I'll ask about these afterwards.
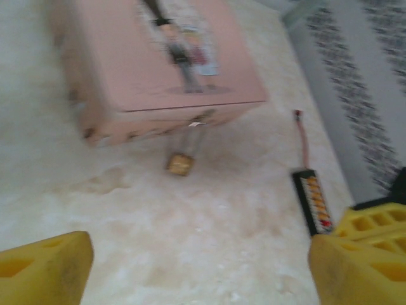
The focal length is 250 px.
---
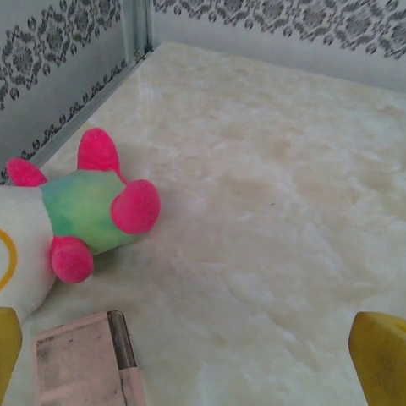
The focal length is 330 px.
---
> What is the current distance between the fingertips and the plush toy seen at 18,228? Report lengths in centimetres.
approx. 18.1 centimetres
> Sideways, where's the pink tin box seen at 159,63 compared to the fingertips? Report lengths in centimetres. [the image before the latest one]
4.3 centimetres to the left
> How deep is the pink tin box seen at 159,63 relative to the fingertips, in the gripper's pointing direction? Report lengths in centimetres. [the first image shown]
approx. 20.0 centimetres
